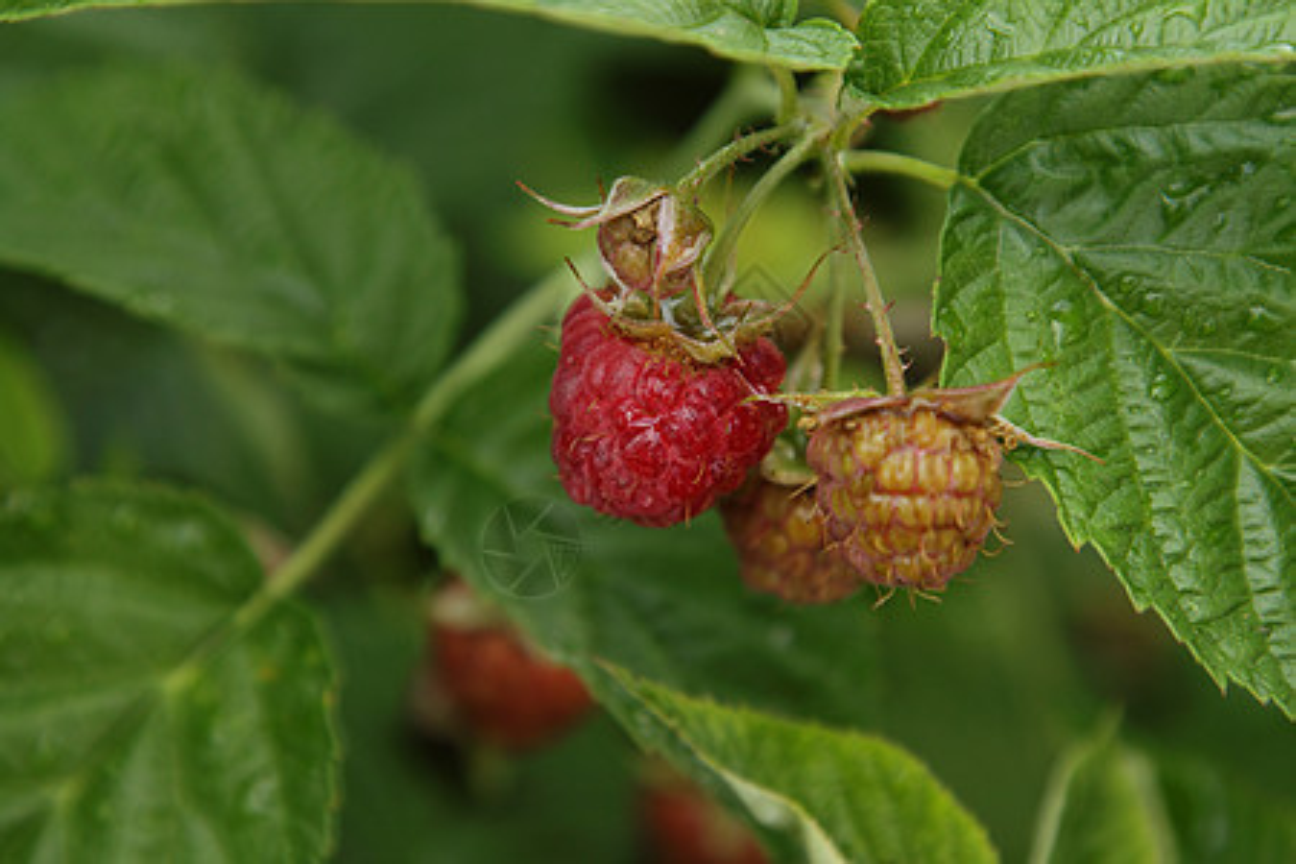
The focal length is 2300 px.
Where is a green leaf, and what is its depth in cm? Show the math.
Position in the image: (620, 571)
Edge pixels: (424, 450), (868, 721)
Span in the image = √((868 − 424)² + (721 − 450)²) = 520 px
True span ≈ 5.2 cm
Depth = focal length × true span ÷ span in the image = 2300 × 5.2 ÷ 520 = 23.0 cm
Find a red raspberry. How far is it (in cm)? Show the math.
Position in the image: (658, 419)
Edge pixels: (551, 404), (773, 436)
Span in the image = √((773 − 551)² + (436 − 404)²) = 224 px
True span ≈ 1.8 cm
Depth = focal length × true span ÷ span in the image = 2300 × 1.8 ÷ 224 = 18.5 cm
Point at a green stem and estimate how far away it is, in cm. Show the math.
Position in the image: (868, 277)
Edge pixels: (830, 156), (902, 393)
Span in the image = √((902 − 830)² + (393 − 156)²) = 248 px
True span ≈ 1.9 cm
Depth = focal length × true span ÷ span in the image = 2300 × 1.9 ÷ 248 = 17.6 cm
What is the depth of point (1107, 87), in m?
0.187
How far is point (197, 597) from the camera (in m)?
0.234
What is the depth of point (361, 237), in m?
0.252
